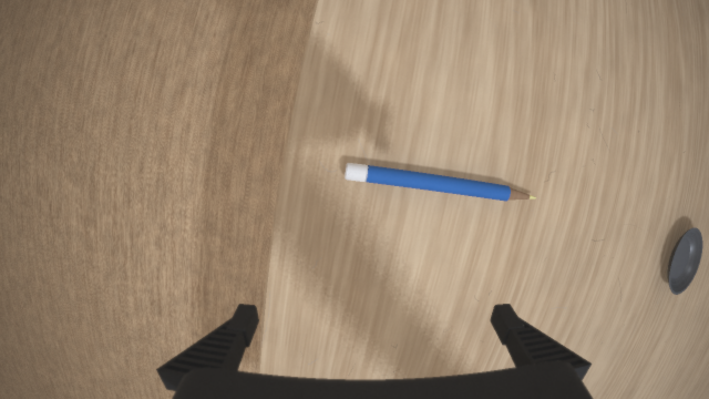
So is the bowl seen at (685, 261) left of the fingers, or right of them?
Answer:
That's right.
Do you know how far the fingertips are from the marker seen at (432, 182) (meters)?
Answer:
The marker seen at (432, 182) is 0.114 m away.
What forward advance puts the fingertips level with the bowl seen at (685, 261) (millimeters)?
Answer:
Approximately 100 mm.
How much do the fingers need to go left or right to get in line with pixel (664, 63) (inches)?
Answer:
About 12.4 in right.
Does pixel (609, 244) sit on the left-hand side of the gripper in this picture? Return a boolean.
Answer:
False
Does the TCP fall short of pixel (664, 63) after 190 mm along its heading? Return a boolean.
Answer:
False
